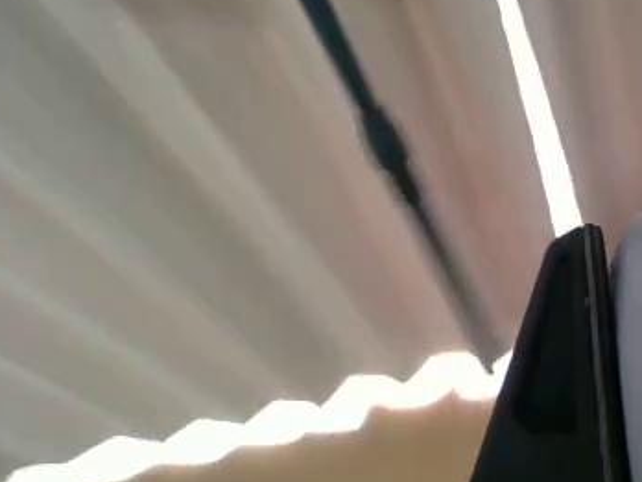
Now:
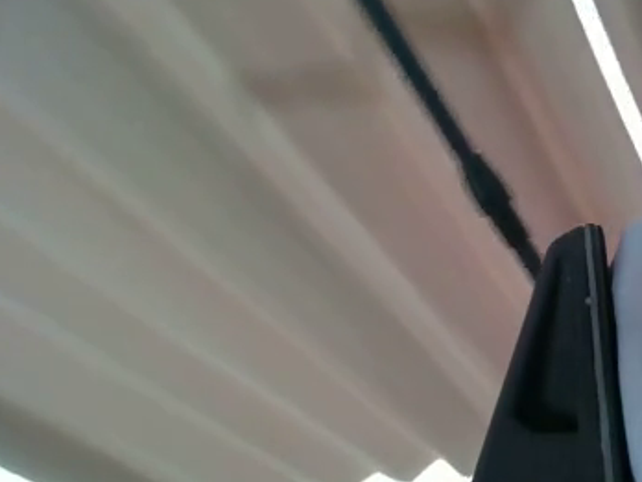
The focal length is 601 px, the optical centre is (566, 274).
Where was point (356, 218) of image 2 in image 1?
[230, 151]
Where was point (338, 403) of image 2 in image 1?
[193, 346]
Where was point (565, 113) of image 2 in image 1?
[471, 68]
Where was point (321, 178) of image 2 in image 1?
[191, 102]
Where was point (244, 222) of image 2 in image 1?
[89, 141]
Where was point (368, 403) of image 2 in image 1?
[228, 347]
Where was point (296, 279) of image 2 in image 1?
[151, 211]
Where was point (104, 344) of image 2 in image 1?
out of view
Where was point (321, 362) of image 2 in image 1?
[176, 302]
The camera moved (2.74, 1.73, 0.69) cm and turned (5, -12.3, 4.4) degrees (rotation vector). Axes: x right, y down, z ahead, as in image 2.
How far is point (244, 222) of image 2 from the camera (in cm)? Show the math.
In image 1: (89, 141)
Lens distortion: too large to triangulate
Depth by eye: about 80.2 cm
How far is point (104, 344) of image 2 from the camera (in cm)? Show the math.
In image 1: out of view, so can't triangulate
Depth by eye: about 98.8 cm
